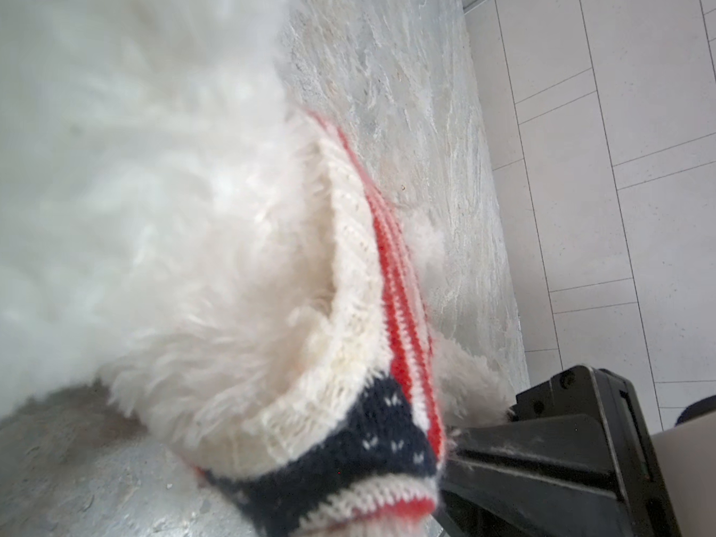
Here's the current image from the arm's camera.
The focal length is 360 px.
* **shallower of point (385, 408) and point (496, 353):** point (385, 408)
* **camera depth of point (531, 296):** 69.8 centimetres
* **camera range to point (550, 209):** 68.2 centimetres
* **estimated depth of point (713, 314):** 55.9 centimetres
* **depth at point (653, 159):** 60.4 centimetres
